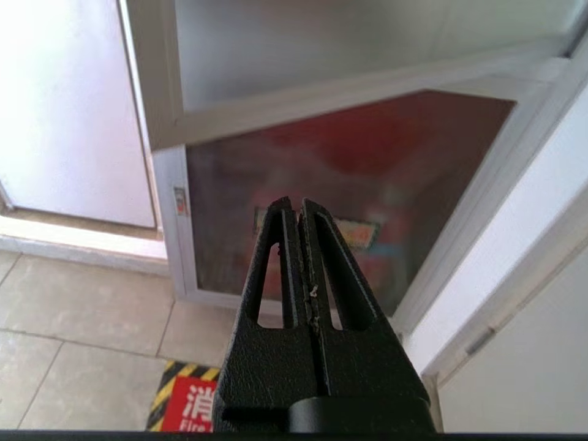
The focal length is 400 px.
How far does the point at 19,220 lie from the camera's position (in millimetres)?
1269

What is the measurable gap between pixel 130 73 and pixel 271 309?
753mm

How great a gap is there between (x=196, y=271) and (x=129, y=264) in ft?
1.470

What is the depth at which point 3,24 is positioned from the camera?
2.772 ft

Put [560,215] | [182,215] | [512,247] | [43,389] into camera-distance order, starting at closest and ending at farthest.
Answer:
[560,215]
[512,247]
[182,215]
[43,389]

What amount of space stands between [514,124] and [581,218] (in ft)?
0.609

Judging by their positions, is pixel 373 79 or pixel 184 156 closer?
pixel 373 79

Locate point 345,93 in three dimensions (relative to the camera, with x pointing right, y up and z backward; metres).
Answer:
(0.054, 0.136, -0.432)

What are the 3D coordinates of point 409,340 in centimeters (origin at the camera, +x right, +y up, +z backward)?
(33.4, -35.0, -118.6)

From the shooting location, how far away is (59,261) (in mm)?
1382

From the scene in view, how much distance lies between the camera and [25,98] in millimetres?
978

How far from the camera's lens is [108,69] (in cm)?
90.7

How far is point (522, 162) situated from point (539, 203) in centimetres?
8.8

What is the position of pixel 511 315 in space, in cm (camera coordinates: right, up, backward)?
(39.7, -17.4, -75.9)

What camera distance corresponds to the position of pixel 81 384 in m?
1.112

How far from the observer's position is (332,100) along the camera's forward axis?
1.406ft

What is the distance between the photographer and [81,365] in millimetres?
1149

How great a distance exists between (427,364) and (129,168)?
0.960m

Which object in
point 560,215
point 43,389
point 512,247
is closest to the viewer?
point 560,215

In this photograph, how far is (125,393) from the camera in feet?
3.661

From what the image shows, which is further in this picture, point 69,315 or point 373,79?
point 69,315

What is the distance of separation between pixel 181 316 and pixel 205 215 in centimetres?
53.0
